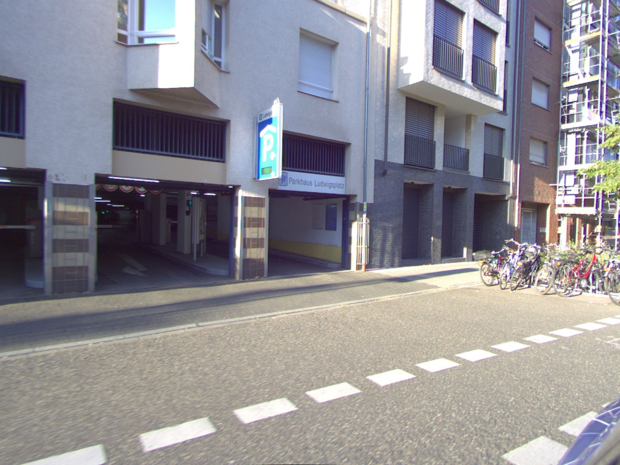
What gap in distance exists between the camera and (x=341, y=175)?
11567mm

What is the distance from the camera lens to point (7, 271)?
30.7 ft

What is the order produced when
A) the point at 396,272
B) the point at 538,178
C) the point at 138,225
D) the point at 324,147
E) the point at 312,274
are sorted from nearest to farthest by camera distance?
the point at 312,274 → the point at 396,272 → the point at 324,147 → the point at 138,225 → the point at 538,178

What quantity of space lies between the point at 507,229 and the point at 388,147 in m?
8.86

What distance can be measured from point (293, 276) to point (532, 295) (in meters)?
5.50

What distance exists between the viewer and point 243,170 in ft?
30.7

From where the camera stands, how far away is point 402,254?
13129 millimetres

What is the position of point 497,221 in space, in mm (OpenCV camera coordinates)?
(8701, -476, 18181)

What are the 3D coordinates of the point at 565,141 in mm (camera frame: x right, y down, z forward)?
(13198, -4535, 20327)

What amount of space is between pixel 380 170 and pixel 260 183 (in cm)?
446

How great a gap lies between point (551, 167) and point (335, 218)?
1364 cm

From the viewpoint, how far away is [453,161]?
636 inches

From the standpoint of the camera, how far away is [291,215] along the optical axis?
15.2 metres

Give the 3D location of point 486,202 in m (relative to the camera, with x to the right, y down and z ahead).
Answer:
(8.36, -1.40, 18.56)

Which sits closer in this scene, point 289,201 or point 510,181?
point 289,201

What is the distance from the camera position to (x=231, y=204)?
9.85 meters

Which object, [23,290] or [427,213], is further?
[427,213]

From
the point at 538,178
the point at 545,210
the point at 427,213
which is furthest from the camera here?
the point at 545,210

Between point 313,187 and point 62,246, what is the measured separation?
631cm

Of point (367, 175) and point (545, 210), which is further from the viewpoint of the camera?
point (545, 210)

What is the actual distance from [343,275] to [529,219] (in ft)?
46.4

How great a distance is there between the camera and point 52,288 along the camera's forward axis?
702cm

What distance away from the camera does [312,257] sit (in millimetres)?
13461
